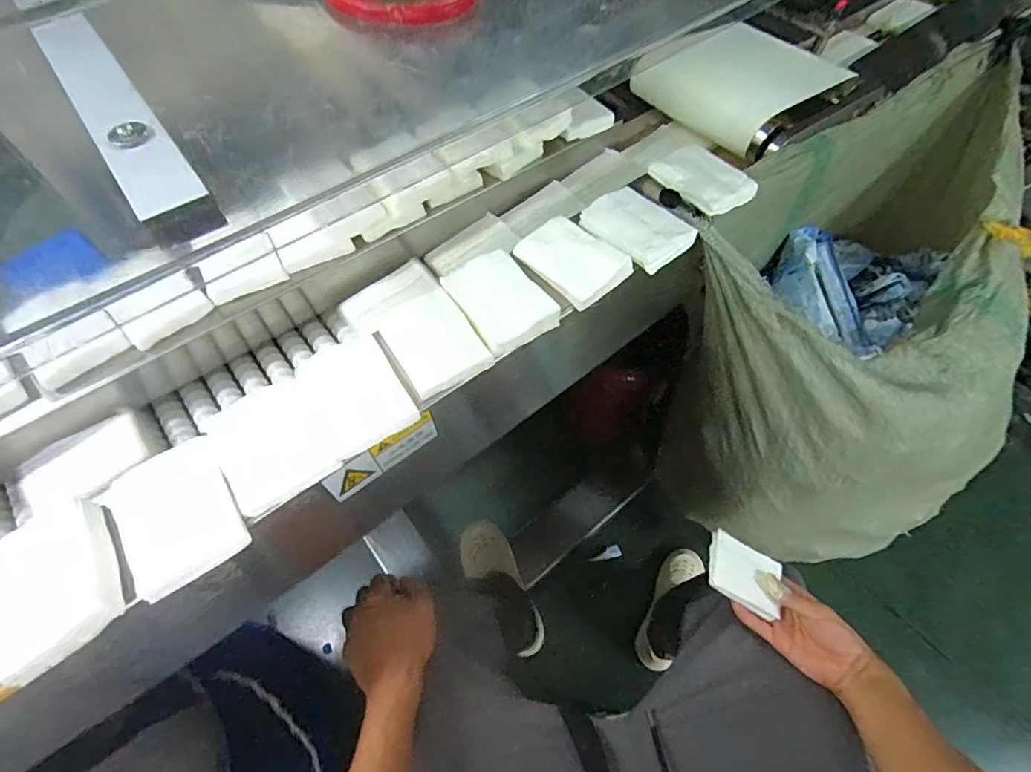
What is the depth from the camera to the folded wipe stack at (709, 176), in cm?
54.8
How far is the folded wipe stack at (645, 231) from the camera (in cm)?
51.3
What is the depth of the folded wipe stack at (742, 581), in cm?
62.6
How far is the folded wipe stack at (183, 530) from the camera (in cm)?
36.2
